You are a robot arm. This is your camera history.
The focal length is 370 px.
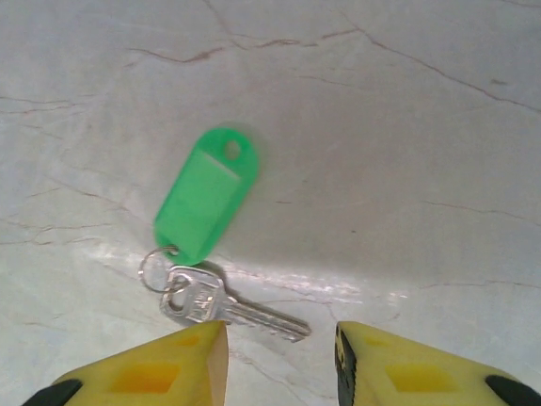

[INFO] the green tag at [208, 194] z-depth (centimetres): 12
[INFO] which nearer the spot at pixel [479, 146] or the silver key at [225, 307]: spot at pixel [479, 146]
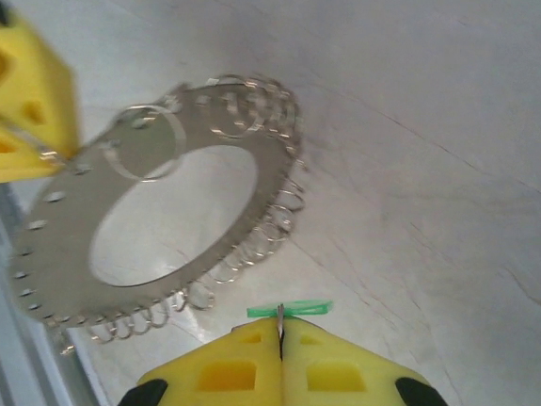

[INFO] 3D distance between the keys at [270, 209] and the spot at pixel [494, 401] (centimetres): 15
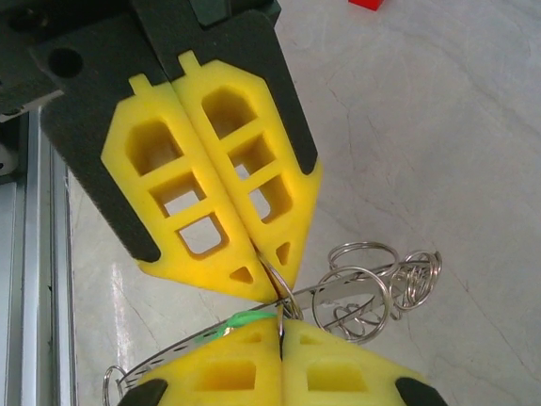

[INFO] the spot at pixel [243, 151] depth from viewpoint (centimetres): 9
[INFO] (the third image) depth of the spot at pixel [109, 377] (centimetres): 22
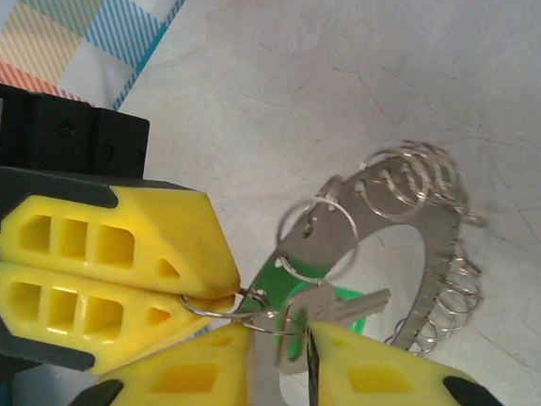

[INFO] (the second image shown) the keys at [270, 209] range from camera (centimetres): 23
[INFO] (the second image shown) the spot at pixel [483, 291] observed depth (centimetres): 19
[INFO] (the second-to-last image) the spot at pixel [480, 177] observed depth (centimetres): 28
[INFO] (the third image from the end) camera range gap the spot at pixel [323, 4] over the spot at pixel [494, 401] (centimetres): 9
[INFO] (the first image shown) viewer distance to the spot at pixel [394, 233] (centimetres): 12
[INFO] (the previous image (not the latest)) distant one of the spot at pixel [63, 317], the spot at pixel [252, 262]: spot at pixel [63, 317]
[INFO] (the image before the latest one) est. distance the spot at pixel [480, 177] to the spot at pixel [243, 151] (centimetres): 25
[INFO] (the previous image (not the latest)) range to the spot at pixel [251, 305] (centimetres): 24
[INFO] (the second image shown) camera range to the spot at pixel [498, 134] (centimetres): 21
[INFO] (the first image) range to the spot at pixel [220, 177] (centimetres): 12
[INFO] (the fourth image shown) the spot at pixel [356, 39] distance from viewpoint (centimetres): 30
